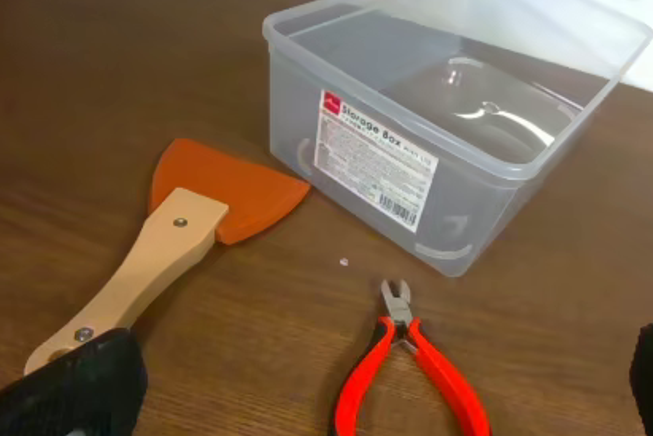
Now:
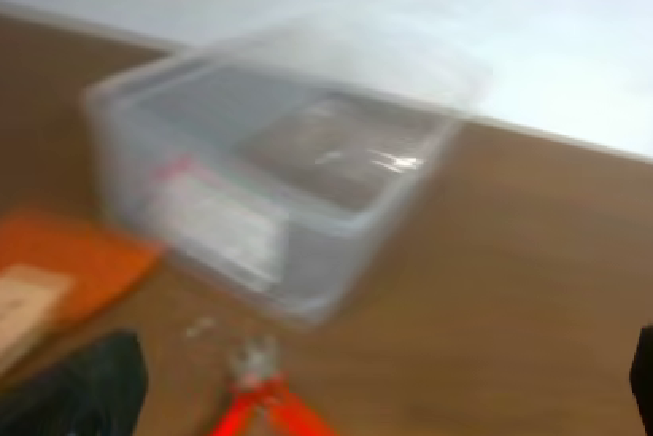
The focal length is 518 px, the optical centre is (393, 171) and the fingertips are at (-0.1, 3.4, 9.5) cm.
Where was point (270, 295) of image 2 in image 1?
[410, 241]
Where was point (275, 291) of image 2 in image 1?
[415, 238]
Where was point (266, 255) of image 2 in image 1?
[408, 201]
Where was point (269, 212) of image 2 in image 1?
[418, 157]
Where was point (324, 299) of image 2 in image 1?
[464, 250]
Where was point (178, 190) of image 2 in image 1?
[333, 128]
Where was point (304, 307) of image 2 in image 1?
[441, 256]
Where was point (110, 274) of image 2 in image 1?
[269, 200]
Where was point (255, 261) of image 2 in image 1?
[396, 207]
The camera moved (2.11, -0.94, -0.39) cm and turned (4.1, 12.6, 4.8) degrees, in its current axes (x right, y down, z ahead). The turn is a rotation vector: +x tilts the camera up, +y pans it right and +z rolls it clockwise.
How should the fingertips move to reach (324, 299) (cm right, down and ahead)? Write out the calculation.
Match in image 1: (464, 250)
Lens distortion: small
With the camera's turn undone = (464, 250) rotated by (-4.1, -12.6, -4.8) degrees = (358, 286)
Parallax in x = 358 - 324 = 34 px
Pixels from centre = 358 - 393 = -35 px
Depth = (focal length × move right - pixels from centre × move ahead) / parallax = (518 × 2.11 - (-35) × (-0.39)) / 34 = (1092.98 - 13.65) / 34 = 1079.33 / 34 = 31.7 cm
Right of the camera = (x - centre x) × depth / focal length = (324 - 393) × 31.7 / 518 = -4.2 cm
Down from the camera = (y - centre y) × depth / focal length = (299 - 171) × 31.7 / 518 = 7.8 cm
Offset = (right, down, depth) - fingertips = (-4.2, 7.8, 31.7) - (-0.1, 3.4, 9.5) = (-4.1, 4.4, 22.2) cm
Between the fingers? no
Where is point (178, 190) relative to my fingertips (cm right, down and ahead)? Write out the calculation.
Match in image 1: (333, 128)
Lens distortion: small
With the camera's turn undone = (333, 128) rotated by (-4.1, -12.6, -4.8) degrees = (211, 174)
Parallax in x = 211 - 178 = 33 px
Pixels from centre = 211 - 393 = -182 px
Depth = (focal length × move right - pixels from centre × move ahead) / parallax = (518 × 2.11 - (-182) × (-0.39)) / 33 = (1092.98 - 70.98) / 33 = 1022 / 33 = 31.0 cm
Right of the camera = (x - centre x) × depth / focal length = (178 - 393) × 31.0 / 518 = -12.9 cm
Down from the camera = (y - centre y) × depth / focal length = (190 - 171) × 31.0 / 518 = 1.1 cm
Offset = (right, down, depth) - fingertips = (-12.9, 1.1, 31.0) - (-0.1, 3.4, 9.5) = (-12.8, -2.3, 21.5) cm
Between the fingers? no
